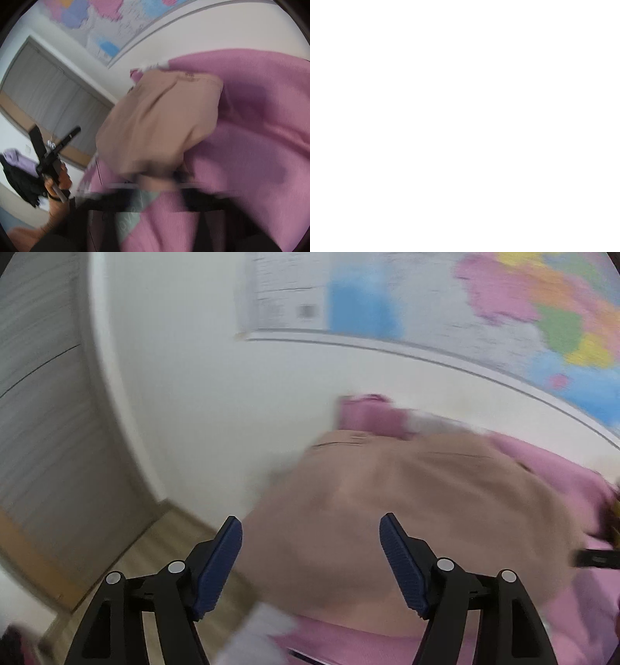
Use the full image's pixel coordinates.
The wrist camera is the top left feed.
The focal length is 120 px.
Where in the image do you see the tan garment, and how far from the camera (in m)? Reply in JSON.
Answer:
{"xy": [160, 120], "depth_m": 0.159}

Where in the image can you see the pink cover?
[261,135]

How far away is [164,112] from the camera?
0.532 feet

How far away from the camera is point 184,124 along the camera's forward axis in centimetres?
13.9

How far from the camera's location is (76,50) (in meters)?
0.472

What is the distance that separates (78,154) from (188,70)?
1.443 m

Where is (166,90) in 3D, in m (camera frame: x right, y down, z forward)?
(0.018, -0.071, 0.183)

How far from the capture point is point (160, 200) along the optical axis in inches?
5.89

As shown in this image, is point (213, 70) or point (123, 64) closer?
point (213, 70)

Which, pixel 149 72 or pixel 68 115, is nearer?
pixel 149 72

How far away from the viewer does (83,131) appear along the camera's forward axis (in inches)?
45.77

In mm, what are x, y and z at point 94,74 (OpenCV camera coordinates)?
(-491, -488, 781)

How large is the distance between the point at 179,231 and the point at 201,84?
20.2 cm

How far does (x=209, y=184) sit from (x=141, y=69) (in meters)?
0.346

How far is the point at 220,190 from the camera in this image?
0.356 ft

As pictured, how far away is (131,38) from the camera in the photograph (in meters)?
0.229

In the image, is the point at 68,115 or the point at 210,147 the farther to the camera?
the point at 68,115

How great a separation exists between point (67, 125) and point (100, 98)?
1.562 ft

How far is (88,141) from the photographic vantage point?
122.5 cm
